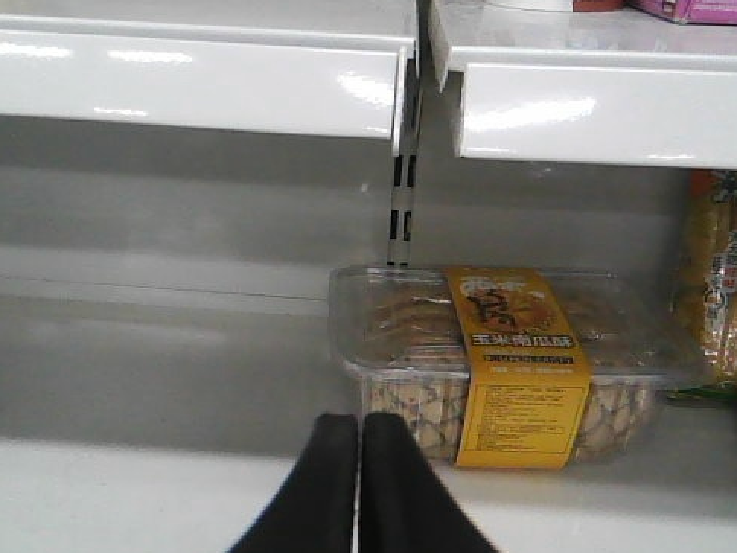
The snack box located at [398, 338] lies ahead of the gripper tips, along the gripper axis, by 342 millimeters.
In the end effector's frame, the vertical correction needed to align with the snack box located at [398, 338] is 143 millimeters down.
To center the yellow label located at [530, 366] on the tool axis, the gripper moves 106 millimeters to the right and 142 millimeters down.
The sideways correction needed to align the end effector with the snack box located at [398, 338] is 28 millimeters to the right.
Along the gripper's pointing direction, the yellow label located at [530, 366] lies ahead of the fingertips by 303 millimeters.
